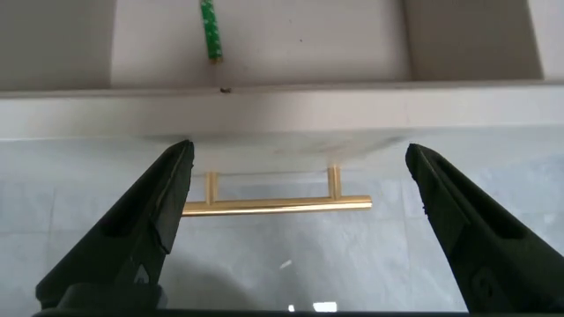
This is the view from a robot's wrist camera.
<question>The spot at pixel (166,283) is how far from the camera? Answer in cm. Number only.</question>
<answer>60.8</answer>
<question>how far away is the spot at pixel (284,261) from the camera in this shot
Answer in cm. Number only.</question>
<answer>61.9</answer>
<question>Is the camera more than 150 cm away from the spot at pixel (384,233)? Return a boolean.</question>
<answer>False</answer>
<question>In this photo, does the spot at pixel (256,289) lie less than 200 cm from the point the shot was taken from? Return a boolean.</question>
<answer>True</answer>
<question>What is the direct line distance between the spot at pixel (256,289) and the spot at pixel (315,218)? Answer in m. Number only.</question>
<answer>0.198</answer>
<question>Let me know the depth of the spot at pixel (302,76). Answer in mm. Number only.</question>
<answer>307</answer>
